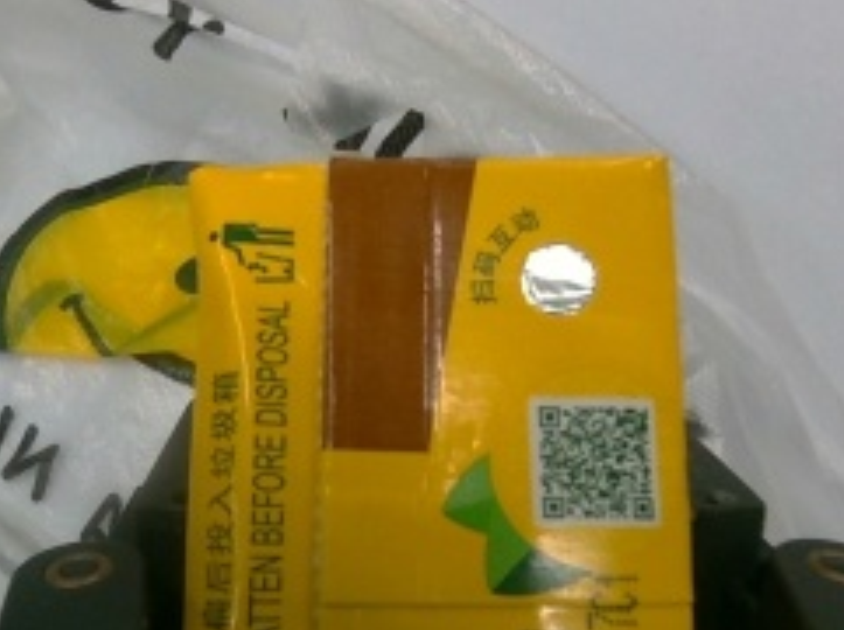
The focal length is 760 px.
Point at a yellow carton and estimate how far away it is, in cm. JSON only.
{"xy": [439, 505], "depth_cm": 7.2}
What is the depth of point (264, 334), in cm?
7.5
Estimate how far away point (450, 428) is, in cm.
7.3
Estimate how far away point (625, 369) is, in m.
0.073
